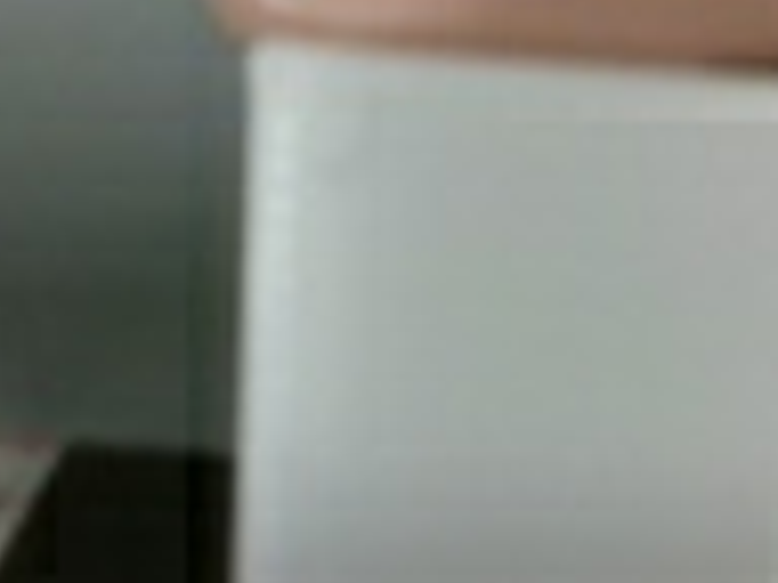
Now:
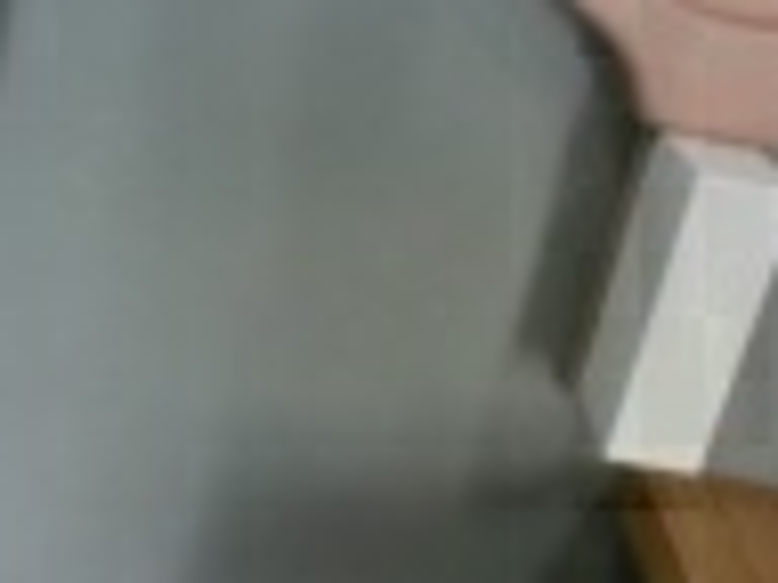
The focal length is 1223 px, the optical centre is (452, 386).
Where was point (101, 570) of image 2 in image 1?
out of view
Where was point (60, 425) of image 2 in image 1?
out of view
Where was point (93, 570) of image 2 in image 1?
out of view
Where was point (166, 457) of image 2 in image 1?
out of view
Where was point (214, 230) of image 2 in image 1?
out of view
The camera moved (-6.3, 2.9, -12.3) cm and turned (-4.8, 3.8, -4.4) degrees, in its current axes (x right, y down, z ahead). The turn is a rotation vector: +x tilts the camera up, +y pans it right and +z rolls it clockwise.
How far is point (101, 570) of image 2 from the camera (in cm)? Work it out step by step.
In image 1: out of view, so can't triangulate
Depth ≈ 28.5 cm
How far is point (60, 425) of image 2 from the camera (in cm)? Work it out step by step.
In image 1: out of view, so can't triangulate
Depth ≈ 26.7 cm
